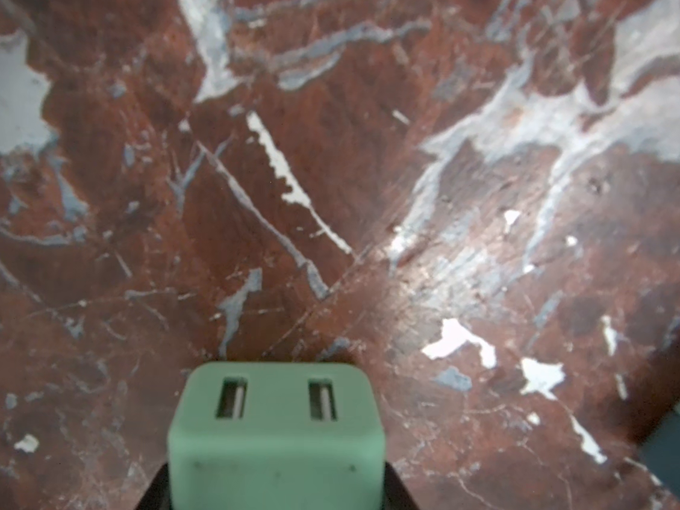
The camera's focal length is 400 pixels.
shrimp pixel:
not in the image
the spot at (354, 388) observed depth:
3.3 in
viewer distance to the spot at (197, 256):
3.2 in
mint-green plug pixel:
(276, 459)
